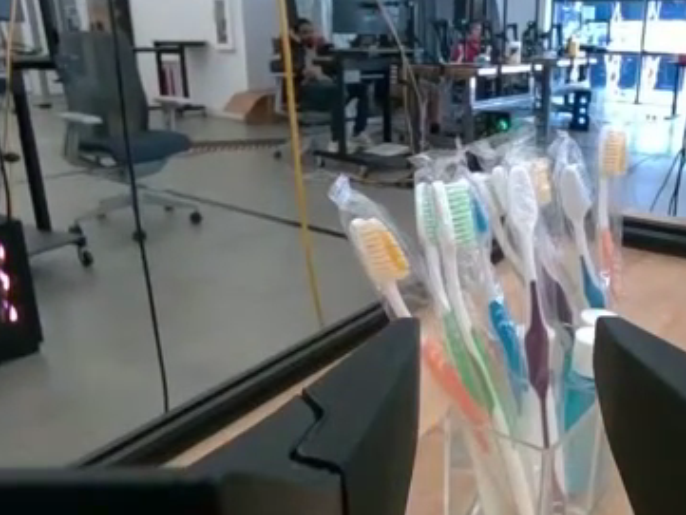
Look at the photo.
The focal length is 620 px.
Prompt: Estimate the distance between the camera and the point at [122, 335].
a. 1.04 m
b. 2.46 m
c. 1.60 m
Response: b

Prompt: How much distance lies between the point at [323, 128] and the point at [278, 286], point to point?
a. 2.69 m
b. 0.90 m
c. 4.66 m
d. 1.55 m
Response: a

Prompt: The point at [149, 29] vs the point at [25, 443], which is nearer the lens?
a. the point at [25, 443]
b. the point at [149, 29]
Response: a

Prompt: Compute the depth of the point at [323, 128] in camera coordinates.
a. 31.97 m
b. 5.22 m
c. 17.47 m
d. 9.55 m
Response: b

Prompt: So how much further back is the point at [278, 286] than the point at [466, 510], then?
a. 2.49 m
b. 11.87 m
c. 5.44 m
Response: a

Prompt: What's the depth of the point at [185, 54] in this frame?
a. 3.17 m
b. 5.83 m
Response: b

